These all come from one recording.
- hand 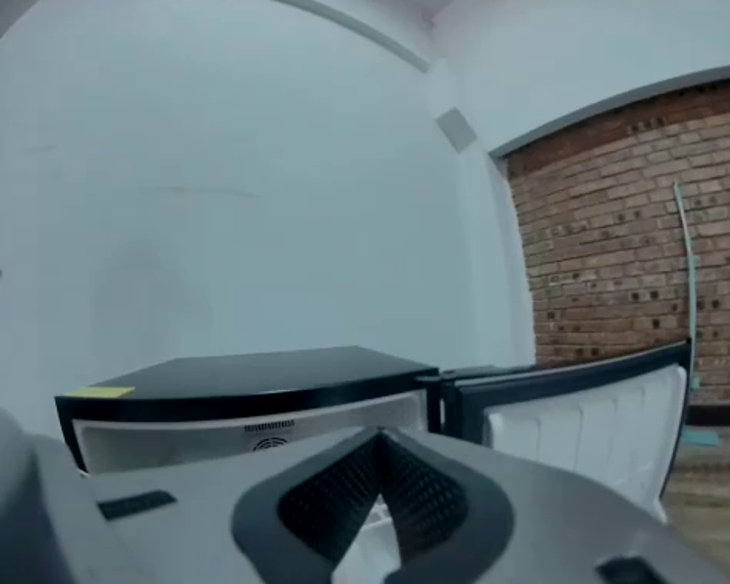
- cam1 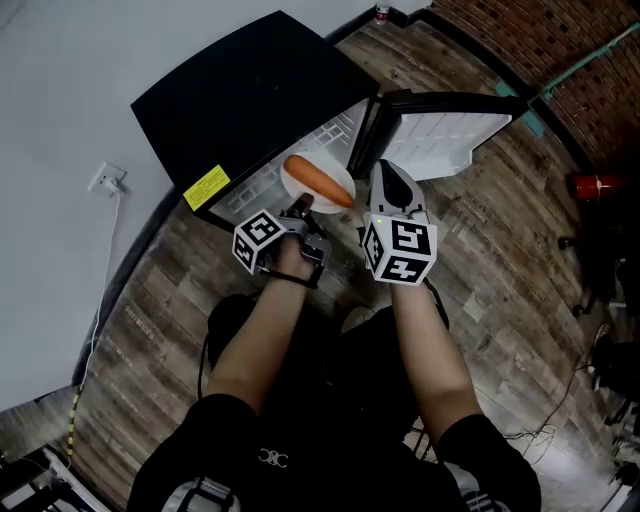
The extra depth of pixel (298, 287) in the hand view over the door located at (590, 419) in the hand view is 44.7 cm.
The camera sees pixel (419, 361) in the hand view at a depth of 79.3 cm.
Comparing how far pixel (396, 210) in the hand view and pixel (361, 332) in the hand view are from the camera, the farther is pixel (396, 210) in the hand view.
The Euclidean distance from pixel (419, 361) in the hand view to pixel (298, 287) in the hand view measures 48.9 cm.
